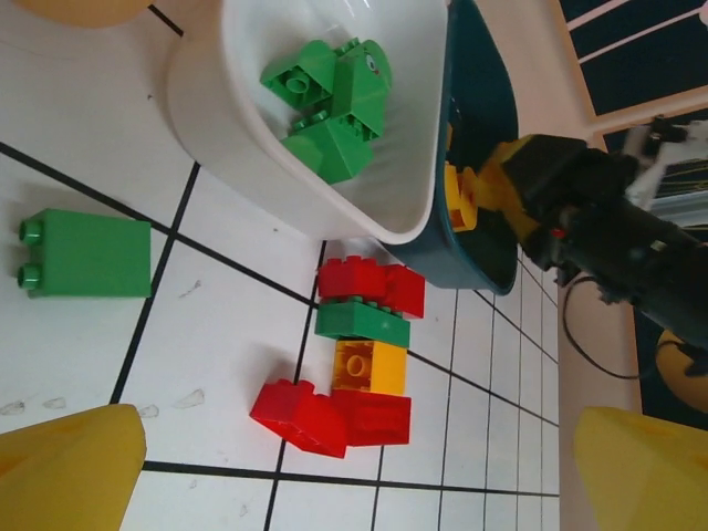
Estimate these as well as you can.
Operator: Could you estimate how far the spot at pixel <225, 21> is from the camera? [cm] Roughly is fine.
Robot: 16
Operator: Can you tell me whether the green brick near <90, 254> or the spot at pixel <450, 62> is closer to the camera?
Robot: green brick near <90, 254>
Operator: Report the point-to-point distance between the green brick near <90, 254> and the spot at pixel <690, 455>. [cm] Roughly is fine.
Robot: 18
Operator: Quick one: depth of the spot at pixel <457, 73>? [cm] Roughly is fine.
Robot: 44
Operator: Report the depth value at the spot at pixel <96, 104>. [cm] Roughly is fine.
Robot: 18
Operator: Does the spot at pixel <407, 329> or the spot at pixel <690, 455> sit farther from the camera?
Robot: spot at pixel <407, 329>
